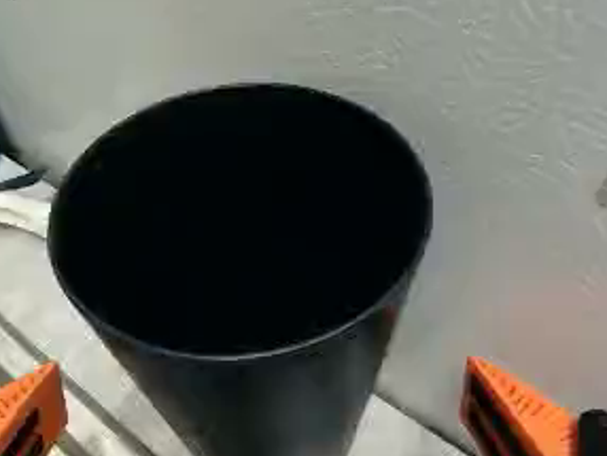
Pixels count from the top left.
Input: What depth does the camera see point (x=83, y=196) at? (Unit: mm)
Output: That's 125 mm.
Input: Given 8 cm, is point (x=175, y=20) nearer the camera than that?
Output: No
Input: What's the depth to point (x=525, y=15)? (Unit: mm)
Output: The camera is 116 mm from point (x=525, y=15).
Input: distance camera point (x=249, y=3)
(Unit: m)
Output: The camera is 0.159 m from point (x=249, y=3).
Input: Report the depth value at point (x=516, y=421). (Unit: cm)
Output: It's 14.4 cm away.
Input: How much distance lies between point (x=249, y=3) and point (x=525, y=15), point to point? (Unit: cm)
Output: They're about 8.1 cm apart.
